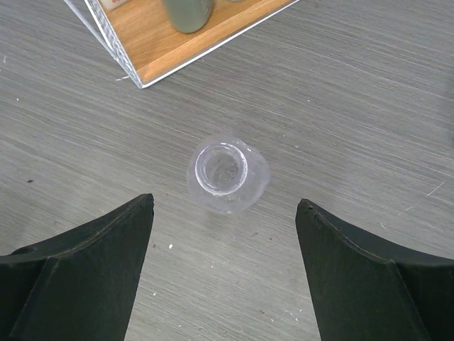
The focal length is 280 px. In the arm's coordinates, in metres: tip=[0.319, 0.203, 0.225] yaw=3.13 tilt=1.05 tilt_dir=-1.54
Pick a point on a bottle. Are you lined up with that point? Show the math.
Bottle: pixel (188, 14)
Going straight down, the gripper lands at: (239, 212)
Gap right in the image: about -0.059 m
Gap up in the image: about 0.236 m
Image right, in the arm's axes = (cos(yaw), sin(yaw)) = (cos(3.13), sin(3.13)) = (-1.000, 0.012)
Image up, in the arm's axes = (-sin(yaw), cos(yaw)) = (-0.012, -1.000)
Move = gap right * image right + gap up * image up = -0.059 * (-1.000, 0.012) + 0.236 * (-0.012, -1.000) = (0.056, -0.237) m
New position = tip + move = (0.319, 0.203) + (0.056, -0.237) = (0.375, -0.034) m
Distance to move = sqrt(0.056^2 + (-0.237)^2) = 0.244 m
Lined up (within 0.02 m)? 0.244 >= 0.02, so no
